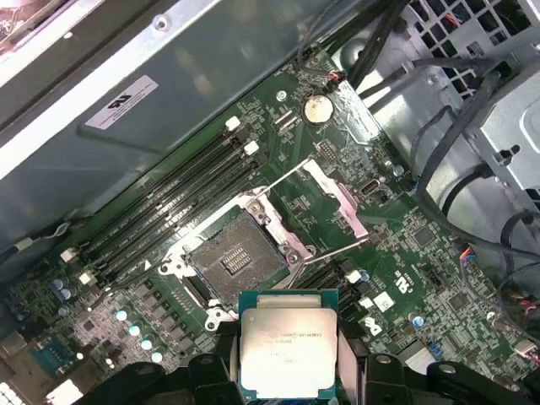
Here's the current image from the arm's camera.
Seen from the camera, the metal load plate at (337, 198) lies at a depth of 0.247 m.
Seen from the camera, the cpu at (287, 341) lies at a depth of 0.143 m.
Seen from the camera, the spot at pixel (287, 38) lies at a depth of 0.199 m.
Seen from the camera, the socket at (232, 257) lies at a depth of 0.250 m.
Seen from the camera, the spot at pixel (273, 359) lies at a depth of 0.144 m.
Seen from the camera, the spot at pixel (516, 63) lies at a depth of 0.185 m.
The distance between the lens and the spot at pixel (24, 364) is 0.237 m.
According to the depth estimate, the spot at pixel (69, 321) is 0.256 m from the camera.
